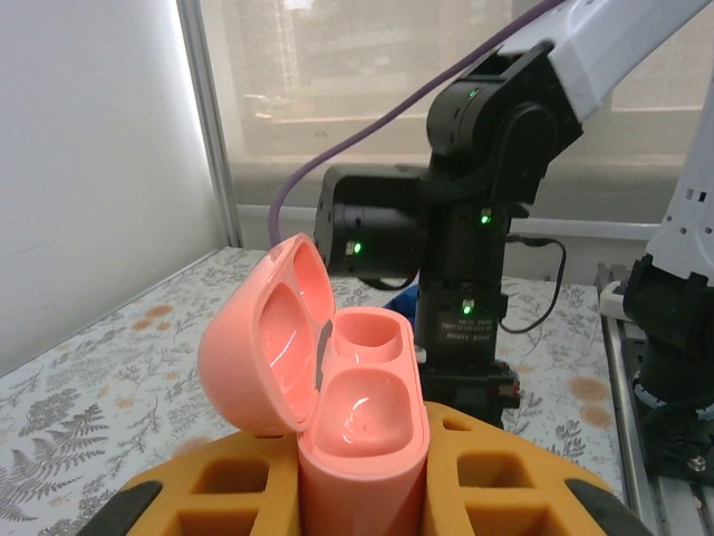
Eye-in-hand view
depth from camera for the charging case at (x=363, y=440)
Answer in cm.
6.9 centimetres
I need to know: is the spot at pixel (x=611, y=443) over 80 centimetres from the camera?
nope
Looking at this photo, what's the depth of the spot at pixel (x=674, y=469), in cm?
36.0 centimetres
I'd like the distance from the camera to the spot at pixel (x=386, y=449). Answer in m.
0.068 metres
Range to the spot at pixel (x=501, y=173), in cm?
24.9 centimetres
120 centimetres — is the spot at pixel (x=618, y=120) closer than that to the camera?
yep
